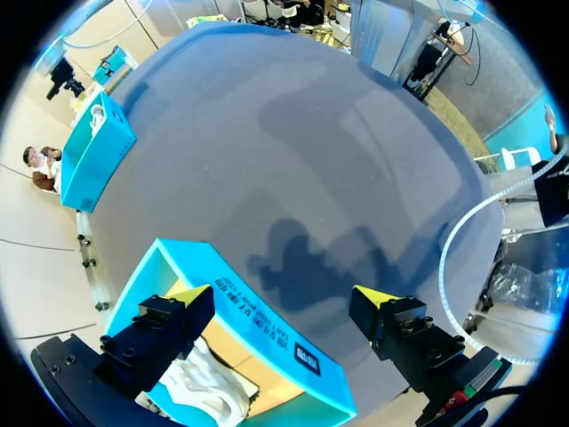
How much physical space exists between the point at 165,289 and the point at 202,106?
1.438ft

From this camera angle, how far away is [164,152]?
37.7 cm

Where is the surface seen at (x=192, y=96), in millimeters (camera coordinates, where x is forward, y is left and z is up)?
(401, 254, 340)

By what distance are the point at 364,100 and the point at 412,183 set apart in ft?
0.742

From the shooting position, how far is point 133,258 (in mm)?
342

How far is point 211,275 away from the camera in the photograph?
0.783ft

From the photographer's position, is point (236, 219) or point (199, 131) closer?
point (236, 219)

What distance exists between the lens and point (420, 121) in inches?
13.48

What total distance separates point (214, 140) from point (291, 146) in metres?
0.169

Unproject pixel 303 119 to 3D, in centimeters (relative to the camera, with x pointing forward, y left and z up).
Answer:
(35.9, -4.3, 20.8)

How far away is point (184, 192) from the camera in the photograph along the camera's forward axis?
35.4 cm

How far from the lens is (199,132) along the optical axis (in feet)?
1.230

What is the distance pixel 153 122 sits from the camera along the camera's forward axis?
401 mm

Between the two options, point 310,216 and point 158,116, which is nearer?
point 310,216

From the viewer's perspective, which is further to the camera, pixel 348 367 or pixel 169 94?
pixel 169 94

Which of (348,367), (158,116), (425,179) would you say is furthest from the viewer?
(158,116)

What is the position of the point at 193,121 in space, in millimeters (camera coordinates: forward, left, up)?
(383, 222, 239)

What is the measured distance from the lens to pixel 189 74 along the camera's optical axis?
0.425m

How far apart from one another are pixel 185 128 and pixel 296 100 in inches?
10.90

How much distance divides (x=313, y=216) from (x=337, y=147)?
149mm

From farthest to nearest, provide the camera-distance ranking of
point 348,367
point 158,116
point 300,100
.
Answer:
point 158,116 > point 300,100 > point 348,367

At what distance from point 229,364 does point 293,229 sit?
0.309 m

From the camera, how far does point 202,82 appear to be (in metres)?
0.409
